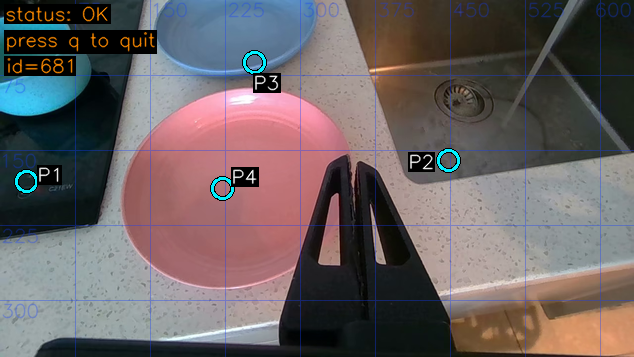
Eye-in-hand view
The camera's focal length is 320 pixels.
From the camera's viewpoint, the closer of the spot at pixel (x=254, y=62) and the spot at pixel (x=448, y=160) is the spot at pixel (x=254, y=62).
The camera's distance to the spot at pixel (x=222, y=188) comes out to 30.6 centimeters.
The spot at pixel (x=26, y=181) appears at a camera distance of 31.7 centimeters.
